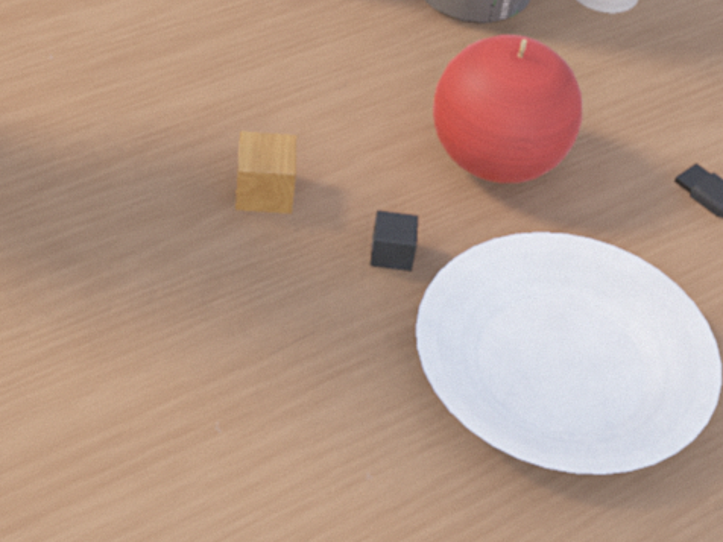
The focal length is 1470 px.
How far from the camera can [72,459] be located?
0.67 meters

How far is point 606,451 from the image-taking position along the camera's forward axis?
687 mm

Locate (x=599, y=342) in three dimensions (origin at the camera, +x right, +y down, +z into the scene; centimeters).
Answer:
(12.1, 3.6, 74.3)

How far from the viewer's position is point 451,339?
72.4 cm

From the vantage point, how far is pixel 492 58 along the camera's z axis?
0.78 m

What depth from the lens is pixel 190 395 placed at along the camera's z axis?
2.291 feet

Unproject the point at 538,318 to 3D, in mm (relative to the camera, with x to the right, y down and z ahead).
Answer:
(90, 24, 750)

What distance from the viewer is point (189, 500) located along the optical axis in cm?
65.9

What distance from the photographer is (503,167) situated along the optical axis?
782 mm

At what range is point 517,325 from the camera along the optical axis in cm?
74.5

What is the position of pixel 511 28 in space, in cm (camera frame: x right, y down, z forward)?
(9.3, -15.0, 91.3)

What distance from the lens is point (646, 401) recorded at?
28.32 inches
